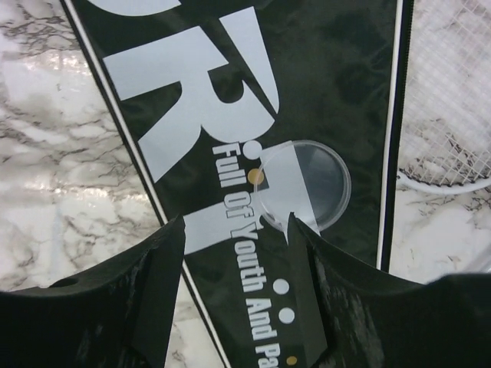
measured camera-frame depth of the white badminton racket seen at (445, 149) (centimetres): 23.9
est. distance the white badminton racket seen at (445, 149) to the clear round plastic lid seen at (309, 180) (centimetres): 12.0
